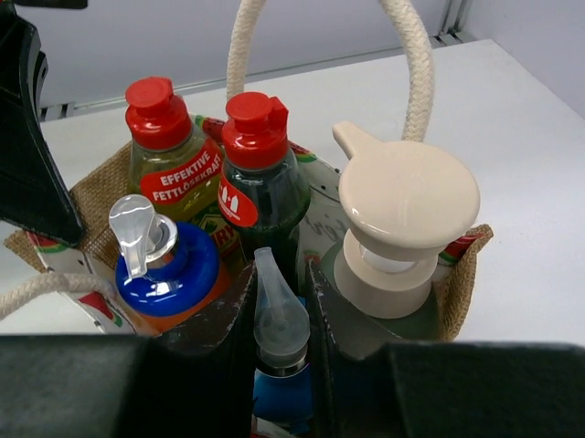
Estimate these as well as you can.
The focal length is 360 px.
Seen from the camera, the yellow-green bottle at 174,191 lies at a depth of 19.7 cm.
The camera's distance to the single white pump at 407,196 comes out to 12.3 cm.
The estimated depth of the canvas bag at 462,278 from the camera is 16.5 cm.
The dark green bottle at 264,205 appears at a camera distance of 17.2 cm.
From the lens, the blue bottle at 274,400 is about 14.7 cm away.
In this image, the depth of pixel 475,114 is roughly 45.6 cm.
